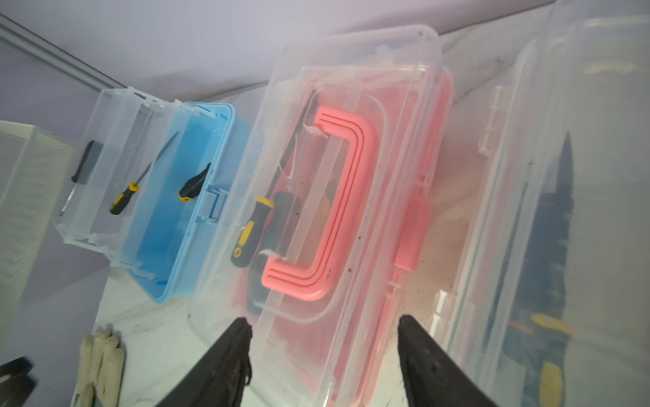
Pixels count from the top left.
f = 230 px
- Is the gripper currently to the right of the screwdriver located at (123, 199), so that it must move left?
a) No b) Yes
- b
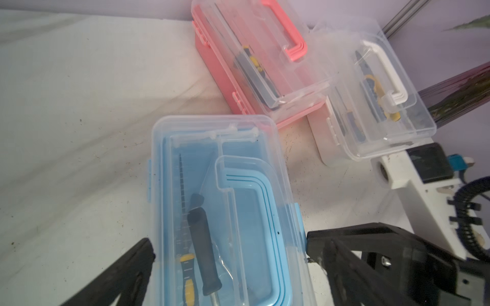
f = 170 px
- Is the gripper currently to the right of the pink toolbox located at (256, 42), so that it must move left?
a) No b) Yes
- a
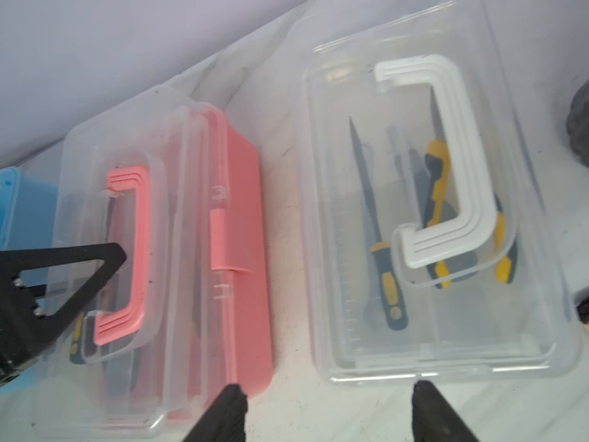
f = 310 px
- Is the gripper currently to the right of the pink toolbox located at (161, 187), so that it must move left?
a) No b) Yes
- b
